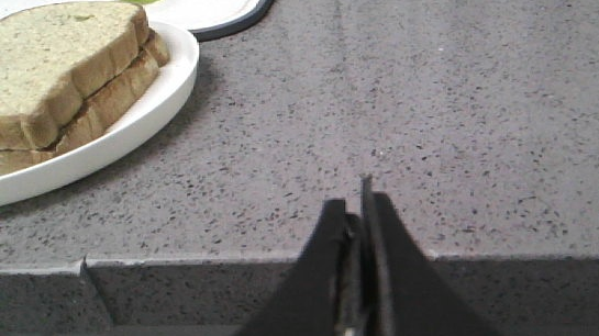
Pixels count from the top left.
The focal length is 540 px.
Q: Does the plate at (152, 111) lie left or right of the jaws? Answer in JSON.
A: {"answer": "left"}
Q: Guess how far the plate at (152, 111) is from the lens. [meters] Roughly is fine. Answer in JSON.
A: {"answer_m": 0.27}
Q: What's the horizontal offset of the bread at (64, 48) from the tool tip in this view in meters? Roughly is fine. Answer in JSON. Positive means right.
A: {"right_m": -0.16}
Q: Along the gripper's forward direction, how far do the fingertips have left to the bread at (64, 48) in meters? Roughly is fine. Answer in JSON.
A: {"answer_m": 0.19}
